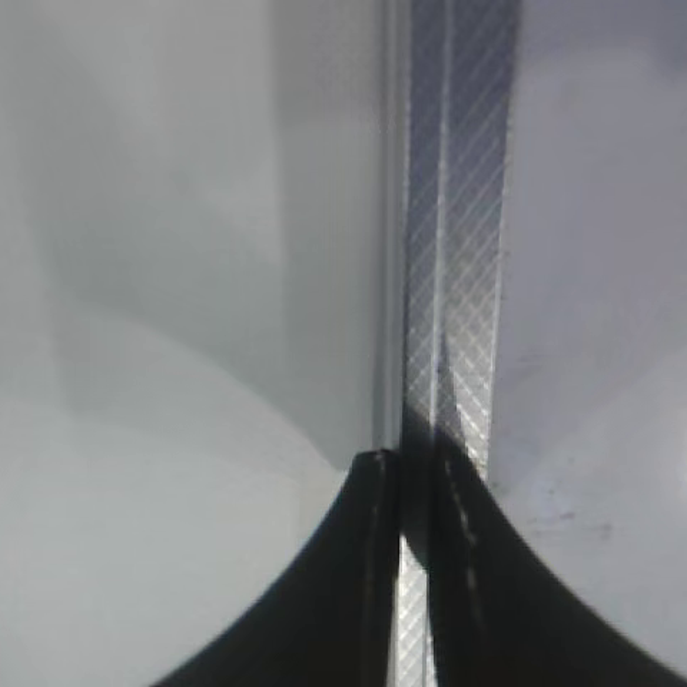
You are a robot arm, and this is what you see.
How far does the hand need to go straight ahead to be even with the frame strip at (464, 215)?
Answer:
7 mm
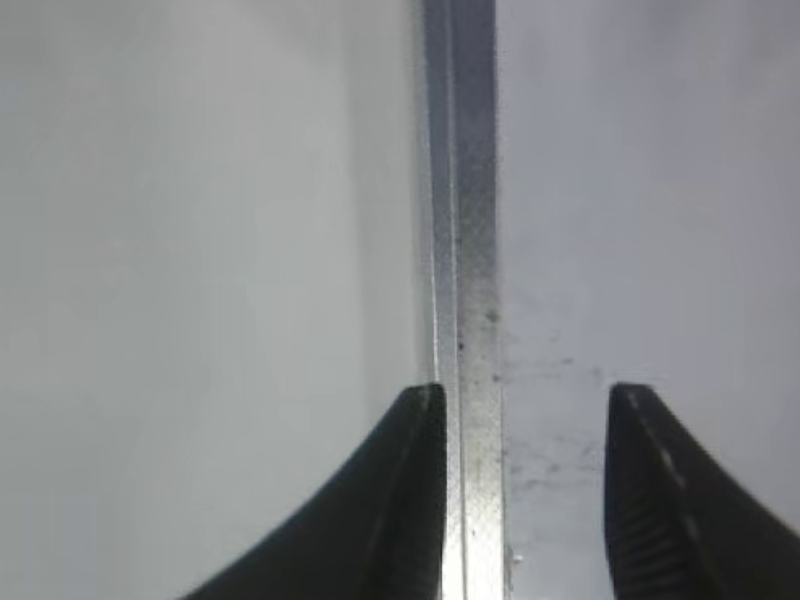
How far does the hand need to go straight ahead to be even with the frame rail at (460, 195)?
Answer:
81 mm
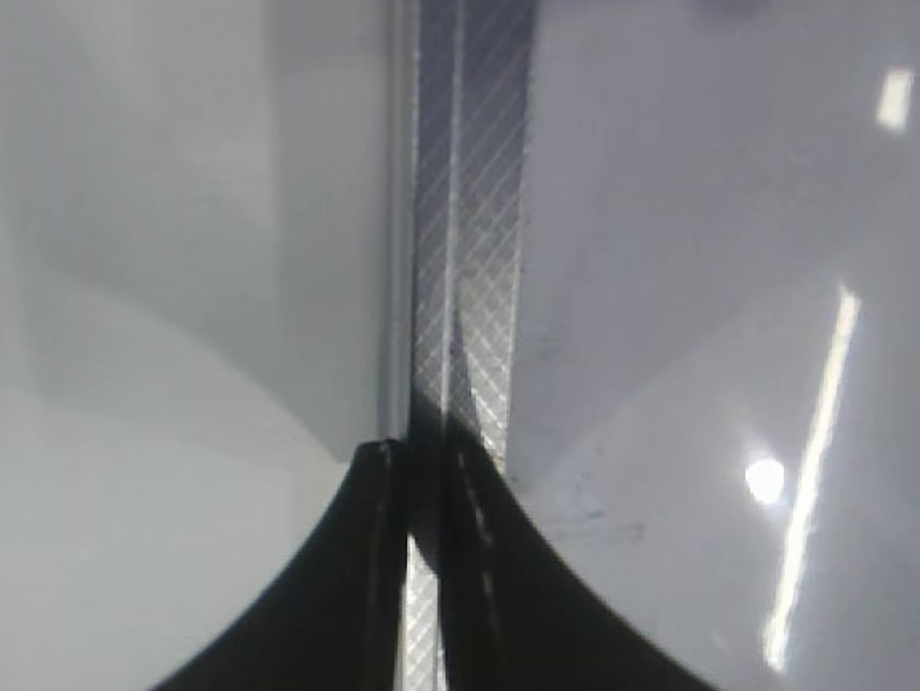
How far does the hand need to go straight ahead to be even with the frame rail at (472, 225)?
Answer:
7 mm
